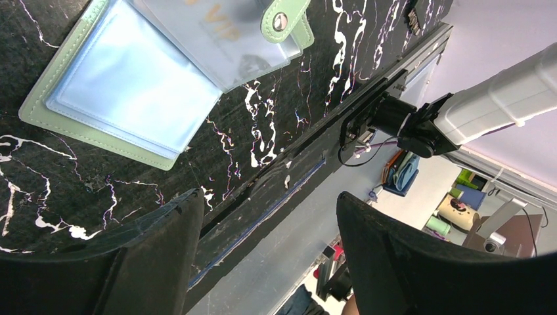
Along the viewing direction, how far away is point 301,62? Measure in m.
About 0.289 m from the camera.
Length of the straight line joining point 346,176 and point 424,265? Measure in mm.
564 mm or so.
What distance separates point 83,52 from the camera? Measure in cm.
About 14.0 cm.
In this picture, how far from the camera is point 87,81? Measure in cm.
Its depth is about 14.7 cm.
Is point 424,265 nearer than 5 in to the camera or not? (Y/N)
Y
